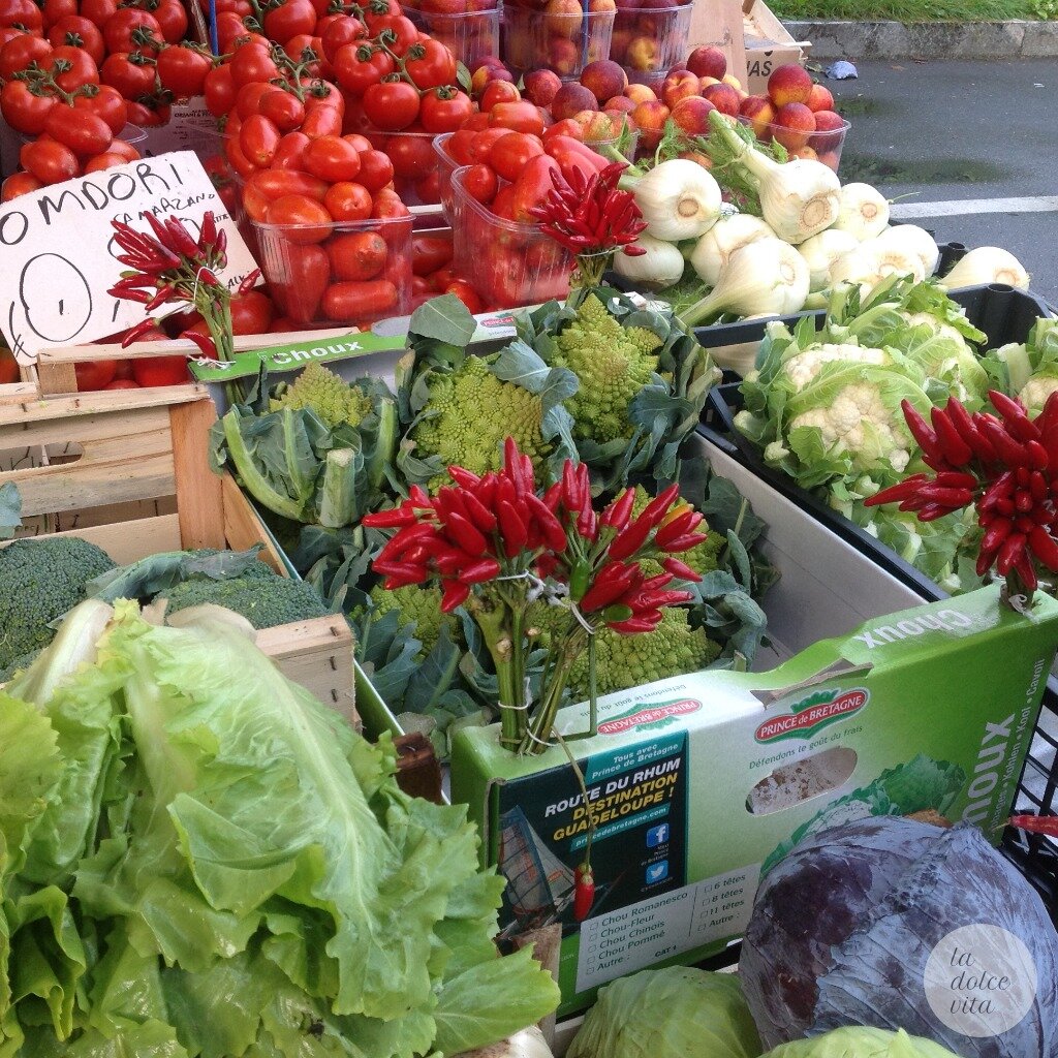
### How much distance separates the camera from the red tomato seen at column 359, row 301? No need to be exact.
1.6 m

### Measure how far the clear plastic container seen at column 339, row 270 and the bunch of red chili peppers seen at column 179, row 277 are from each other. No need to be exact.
0.3 m

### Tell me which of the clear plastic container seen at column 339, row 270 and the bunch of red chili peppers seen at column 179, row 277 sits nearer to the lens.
the bunch of red chili peppers

